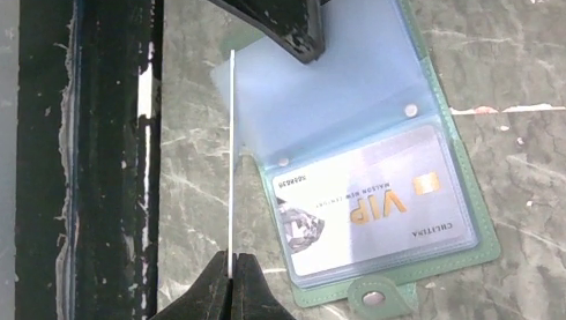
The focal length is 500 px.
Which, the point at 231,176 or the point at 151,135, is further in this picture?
the point at 151,135

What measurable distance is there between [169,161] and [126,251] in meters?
0.066

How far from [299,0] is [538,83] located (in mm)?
115

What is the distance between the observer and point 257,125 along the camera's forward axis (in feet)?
0.910

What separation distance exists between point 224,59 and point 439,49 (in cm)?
12.1

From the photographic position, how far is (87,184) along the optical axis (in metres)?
0.332

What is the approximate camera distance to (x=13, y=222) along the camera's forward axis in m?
0.352

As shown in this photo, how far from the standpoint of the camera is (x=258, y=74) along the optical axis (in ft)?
0.913

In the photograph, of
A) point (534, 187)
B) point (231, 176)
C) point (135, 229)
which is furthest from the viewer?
point (135, 229)

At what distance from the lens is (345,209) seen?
254mm

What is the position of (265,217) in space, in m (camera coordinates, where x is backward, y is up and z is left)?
(-0.282, -0.033, 0.010)

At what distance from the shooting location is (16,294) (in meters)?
0.345

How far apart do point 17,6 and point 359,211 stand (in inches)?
11.60

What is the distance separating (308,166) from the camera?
0.861 ft

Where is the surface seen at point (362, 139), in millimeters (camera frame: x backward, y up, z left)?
(-253, 10, -39)

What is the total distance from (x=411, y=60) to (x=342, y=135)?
0.157ft

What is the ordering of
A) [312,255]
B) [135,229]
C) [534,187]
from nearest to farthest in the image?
[534,187]
[312,255]
[135,229]

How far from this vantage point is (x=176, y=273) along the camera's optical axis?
30.1cm

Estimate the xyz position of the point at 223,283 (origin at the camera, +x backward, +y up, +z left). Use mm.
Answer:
(-111, -28, 14)

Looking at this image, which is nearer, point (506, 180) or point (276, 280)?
point (506, 180)

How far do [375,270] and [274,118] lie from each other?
9.5 centimetres

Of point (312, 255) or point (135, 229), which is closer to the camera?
point (312, 255)

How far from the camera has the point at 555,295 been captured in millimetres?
225
